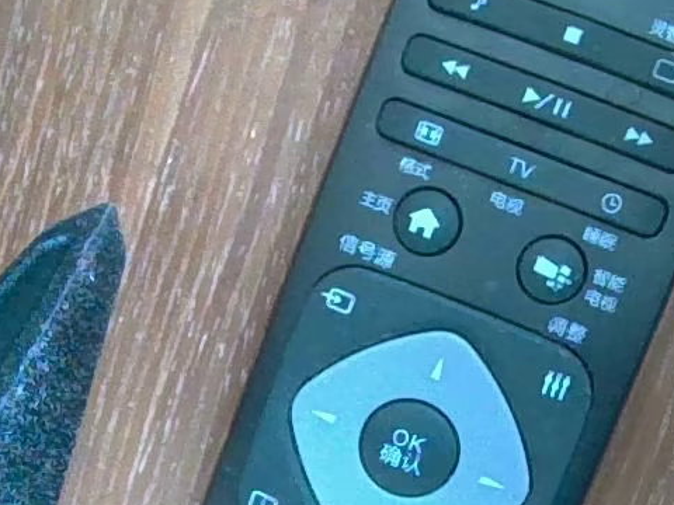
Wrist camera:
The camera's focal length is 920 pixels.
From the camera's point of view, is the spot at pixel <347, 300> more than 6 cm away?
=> Yep
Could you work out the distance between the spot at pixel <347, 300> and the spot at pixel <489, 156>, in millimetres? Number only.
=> 27
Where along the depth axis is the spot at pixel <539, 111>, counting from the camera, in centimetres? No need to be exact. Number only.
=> 12
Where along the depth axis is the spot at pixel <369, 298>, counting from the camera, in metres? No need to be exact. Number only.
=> 0.12
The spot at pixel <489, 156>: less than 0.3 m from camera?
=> Yep
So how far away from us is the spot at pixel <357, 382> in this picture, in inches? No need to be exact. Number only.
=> 5
